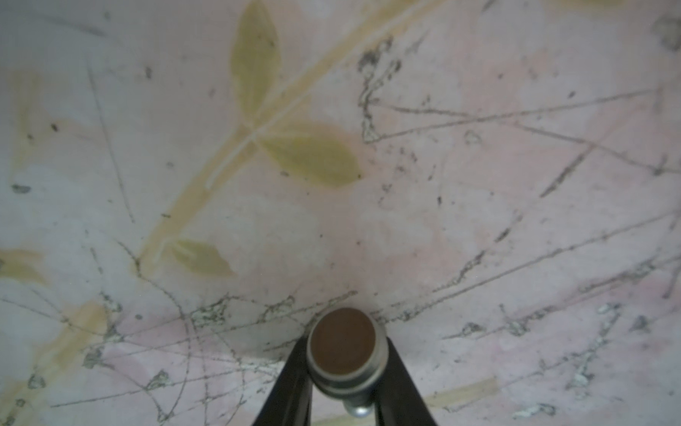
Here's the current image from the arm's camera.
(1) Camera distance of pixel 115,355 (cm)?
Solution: 9.9
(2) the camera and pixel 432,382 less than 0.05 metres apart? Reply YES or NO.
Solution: NO
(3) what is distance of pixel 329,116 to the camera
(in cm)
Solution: 7.1
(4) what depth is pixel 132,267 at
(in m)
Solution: 0.086
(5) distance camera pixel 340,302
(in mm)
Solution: 90
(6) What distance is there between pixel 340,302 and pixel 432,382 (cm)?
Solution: 5.1
